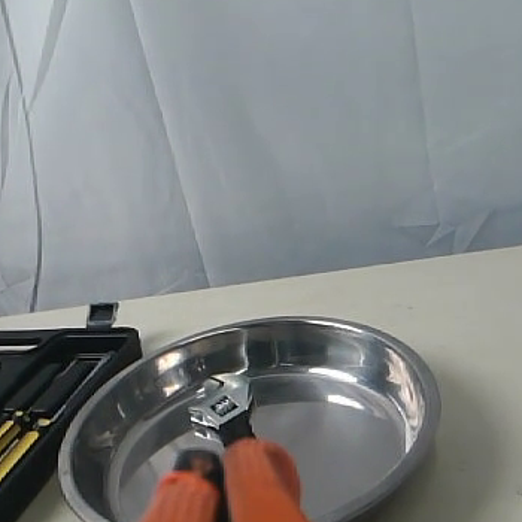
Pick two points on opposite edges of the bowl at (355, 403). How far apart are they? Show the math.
Real size ≈ 23.7 cm
Edge pixels: (66, 434), (438, 418)
Size in pixels = √((438 − 66)² + (434 − 418)²) = 372 px
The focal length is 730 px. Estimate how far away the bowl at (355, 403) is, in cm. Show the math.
Depth = focal length × real size ÷ size in pixels = 730 × 23.7 ÷ 372 = 46.5 cm
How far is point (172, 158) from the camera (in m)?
0.746
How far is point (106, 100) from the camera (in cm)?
73.1
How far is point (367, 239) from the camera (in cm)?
75.2
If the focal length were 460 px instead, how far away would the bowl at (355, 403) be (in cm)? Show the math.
Depth = focal length × real size ÷ size in pixels = 460 × 23.7 ÷ 372 = 29.3 cm
